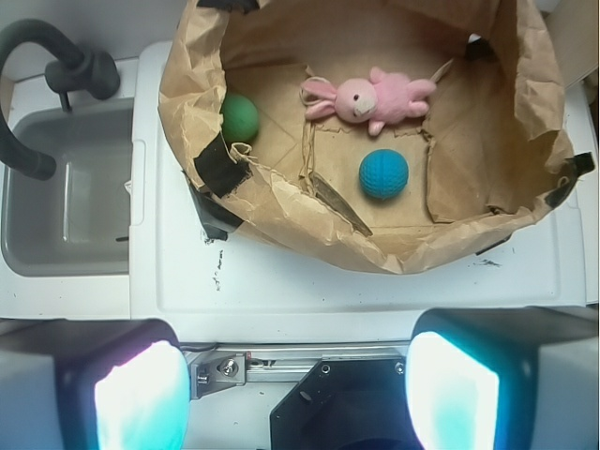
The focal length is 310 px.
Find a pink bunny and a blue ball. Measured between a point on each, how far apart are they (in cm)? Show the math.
Pink bunny: pixel (384, 98), depth ≈ 24.9 cm
Blue ball: pixel (384, 168), depth ≈ 23.9 cm
Difference across the image ≈ 6.0 cm
Depth difference = 24.9 - 23.9 = 1.0 cm
Straight-line distance = √(difference across the image² + depth difference²) = √(6.0² + 1.0²) = 6.1 cm
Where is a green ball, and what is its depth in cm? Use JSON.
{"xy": [240, 112], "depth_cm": 25.9}
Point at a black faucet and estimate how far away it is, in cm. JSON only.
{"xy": [80, 69], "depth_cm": 27.2}
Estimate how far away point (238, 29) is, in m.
0.241
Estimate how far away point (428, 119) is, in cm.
26.6
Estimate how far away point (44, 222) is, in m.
0.326
